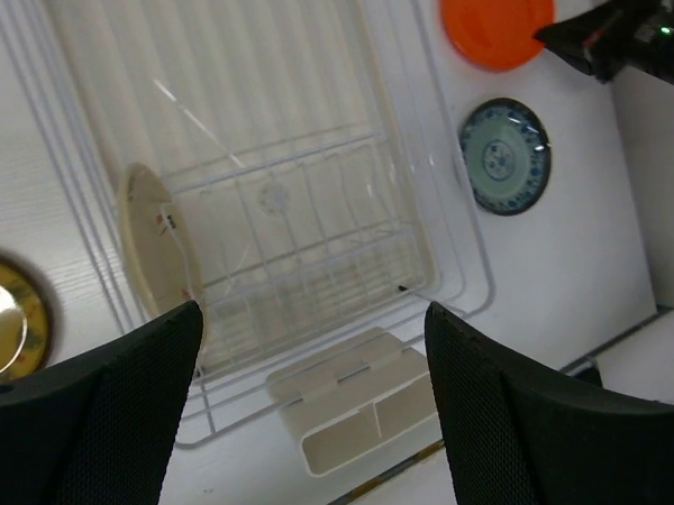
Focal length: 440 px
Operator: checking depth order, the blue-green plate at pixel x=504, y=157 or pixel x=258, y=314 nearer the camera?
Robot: Pixel x=258, y=314
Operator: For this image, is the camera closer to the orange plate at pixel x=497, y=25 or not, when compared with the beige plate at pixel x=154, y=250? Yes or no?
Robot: No
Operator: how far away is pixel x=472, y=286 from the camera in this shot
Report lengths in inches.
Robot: 22.4 inches
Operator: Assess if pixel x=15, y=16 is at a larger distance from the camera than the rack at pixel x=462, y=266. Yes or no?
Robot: No
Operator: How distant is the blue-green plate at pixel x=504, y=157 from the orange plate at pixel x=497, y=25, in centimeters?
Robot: 16.8 centimeters
